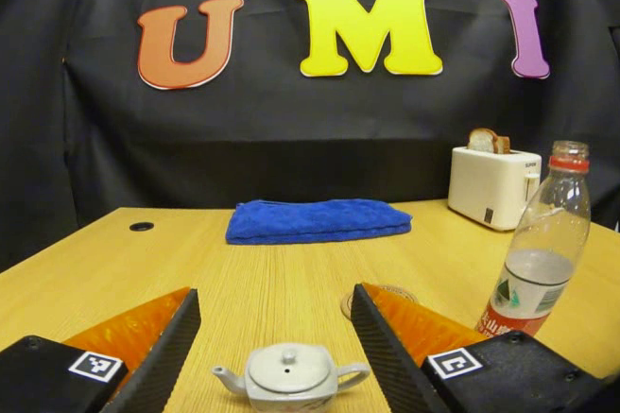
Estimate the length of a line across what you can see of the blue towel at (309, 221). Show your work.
Real span ≈ 32.9 cm
Opposite edges: (229, 222), (410, 220)
Span in pixels = sqrt((410 - 229)^2 + (222 - 220)^2) = 181 px
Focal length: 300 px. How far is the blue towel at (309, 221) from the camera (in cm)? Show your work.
Distance = focal length * real span / span in pixels = 300 * 32.9 / 181 = 54.5 cm
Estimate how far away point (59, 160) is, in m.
0.687
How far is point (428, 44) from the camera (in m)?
0.595
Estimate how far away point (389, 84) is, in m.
0.627
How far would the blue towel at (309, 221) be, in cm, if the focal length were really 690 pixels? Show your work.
Distance = focal length * real span / span in pixels = 690 * 32.9 / 181 = 125.4 cm
